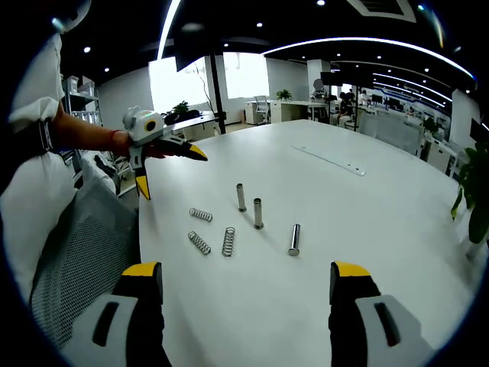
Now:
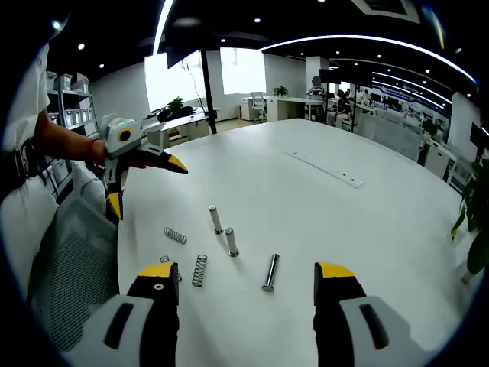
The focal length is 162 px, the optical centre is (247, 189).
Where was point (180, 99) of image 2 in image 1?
[186, 103]
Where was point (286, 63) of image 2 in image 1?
[288, 66]
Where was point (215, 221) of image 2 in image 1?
[240, 199]
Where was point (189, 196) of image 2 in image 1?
[210, 183]
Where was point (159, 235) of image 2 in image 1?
[183, 216]
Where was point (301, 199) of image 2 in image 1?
[313, 183]
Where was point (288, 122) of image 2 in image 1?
[294, 122]
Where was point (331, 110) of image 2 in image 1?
[333, 112]
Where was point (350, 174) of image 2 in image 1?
[354, 164]
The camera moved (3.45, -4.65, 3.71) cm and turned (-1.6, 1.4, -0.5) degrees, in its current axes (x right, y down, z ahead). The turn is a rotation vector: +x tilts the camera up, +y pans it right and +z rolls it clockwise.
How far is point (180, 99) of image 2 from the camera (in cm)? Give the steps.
In image 1: (186, 103)
Lens distortion: too large to triangulate
Estimated depth ≈ 264.2 cm
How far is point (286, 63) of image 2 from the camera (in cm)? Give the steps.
In image 1: (288, 66)
Lens distortion: too large to triangulate
Estimated depth ≈ 450.0 cm
